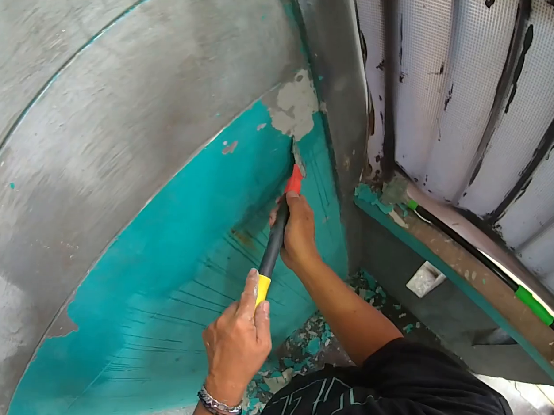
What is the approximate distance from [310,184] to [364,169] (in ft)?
0.608

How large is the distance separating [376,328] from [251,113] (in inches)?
14.67

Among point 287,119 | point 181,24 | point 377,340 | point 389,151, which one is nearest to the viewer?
point 181,24

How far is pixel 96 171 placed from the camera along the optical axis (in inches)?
10.11

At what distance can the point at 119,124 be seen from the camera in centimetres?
24.6

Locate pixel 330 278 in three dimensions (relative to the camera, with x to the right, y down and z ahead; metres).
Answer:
(0.082, 0.107, 0.400)

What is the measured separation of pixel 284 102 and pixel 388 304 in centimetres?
131.1

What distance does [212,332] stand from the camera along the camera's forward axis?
0.319 metres

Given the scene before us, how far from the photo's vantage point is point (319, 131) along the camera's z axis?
0.510 m

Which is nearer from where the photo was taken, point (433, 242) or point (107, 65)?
point (107, 65)

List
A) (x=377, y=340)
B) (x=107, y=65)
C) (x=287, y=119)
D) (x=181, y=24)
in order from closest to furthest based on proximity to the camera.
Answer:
(x=107, y=65) → (x=181, y=24) → (x=377, y=340) → (x=287, y=119)

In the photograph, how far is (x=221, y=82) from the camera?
12.21 inches

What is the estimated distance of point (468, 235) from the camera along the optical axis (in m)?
0.512

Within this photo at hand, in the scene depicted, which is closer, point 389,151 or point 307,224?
point 307,224

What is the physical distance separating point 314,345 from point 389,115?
1.271 metres

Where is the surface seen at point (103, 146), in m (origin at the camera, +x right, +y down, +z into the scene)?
(-0.187, -0.068, 0.245)

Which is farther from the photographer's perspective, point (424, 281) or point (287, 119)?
point (424, 281)

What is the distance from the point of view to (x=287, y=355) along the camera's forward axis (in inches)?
53.08

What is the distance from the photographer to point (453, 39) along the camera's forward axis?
0.245 m

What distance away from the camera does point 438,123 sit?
0.376 meters

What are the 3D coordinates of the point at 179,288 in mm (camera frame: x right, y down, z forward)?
(-190, 156, 490)

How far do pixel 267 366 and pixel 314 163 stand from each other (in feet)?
4.143

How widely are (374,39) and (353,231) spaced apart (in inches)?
27.76
